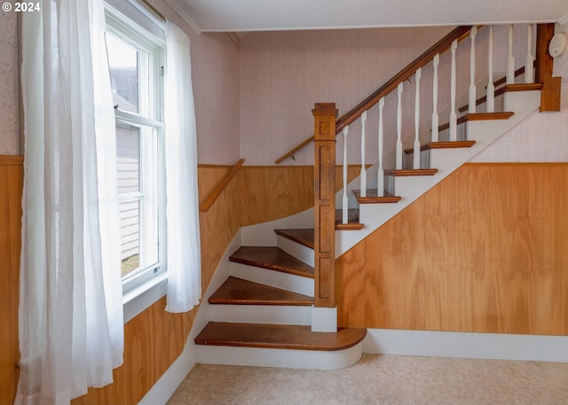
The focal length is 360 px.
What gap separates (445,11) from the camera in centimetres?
230

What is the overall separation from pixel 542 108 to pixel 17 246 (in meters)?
3.14

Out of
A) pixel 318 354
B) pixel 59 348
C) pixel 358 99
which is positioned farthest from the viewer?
pixel 358 99

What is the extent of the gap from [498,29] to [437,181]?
2.00m

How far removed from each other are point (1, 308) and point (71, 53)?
82 cm

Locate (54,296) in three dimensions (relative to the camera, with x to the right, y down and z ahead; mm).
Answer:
(-701, 287, 1107)

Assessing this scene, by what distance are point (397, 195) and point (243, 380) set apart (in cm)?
168

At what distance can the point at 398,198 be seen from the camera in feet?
8.71

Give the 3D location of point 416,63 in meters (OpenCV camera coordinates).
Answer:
(0.96, -1.01, 2.62)

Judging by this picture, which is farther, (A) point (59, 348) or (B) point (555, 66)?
(B) point (555, 66)

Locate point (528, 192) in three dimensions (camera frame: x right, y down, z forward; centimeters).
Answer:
(177, -7, 262)

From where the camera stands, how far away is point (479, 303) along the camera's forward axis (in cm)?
270

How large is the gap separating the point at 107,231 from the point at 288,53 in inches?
116

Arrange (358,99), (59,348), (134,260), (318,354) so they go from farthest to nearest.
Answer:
(358,99) > (318,354) > (134,260) > (59,348)

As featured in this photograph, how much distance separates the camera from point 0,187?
1.07 m

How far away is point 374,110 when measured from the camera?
3660mm

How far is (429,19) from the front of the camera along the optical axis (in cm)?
243

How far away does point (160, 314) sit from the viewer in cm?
208

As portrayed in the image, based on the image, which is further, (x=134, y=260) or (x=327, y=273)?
(x=327, y=273)

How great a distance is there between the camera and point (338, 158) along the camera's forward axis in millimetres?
3719

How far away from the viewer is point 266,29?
8.54 feet

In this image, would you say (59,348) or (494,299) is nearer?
(59,348)

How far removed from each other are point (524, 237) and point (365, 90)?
198cm
